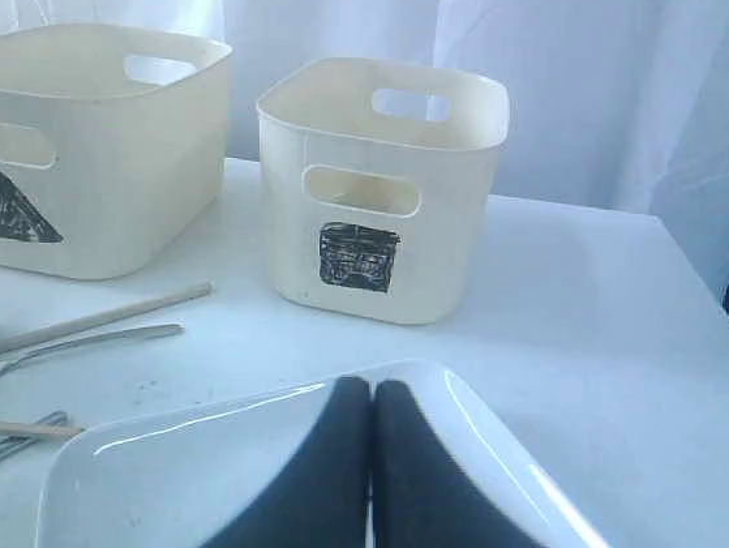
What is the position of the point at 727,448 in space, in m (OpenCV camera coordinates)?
(0.225, 0.108, 0.405)

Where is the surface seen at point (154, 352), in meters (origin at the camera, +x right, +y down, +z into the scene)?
(-0.143, 0.054, 0.445)

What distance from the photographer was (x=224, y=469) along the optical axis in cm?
36.0

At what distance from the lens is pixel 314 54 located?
0.738 m

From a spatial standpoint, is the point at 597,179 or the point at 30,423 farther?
the point at 597,179

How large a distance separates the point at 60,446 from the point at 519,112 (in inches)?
23.03

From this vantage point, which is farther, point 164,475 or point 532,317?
point 532,317

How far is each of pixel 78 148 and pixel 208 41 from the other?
0.225 m

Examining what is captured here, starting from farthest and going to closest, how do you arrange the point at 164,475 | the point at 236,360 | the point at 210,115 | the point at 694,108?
the point at 694,108 → the point at 210,115 → the point at 236,360 → the point at 164,475

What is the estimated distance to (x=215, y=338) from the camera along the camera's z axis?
0.463 meters

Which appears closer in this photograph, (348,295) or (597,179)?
(348,295)

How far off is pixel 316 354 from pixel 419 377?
7.5 centimetres

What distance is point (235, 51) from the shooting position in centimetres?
74.2

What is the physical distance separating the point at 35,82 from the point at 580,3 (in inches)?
21.45

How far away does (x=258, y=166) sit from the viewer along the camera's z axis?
75.9cm

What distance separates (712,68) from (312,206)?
512 mm

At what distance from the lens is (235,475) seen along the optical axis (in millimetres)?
356

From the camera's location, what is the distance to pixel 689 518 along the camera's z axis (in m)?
0.355

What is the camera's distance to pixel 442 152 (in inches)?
15.30

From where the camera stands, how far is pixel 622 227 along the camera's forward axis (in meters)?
0.684

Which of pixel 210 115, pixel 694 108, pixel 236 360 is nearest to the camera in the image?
pixel 236 360

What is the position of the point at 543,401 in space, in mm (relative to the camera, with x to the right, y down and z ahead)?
(118, 84, 430)

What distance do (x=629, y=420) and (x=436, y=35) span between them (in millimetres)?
473
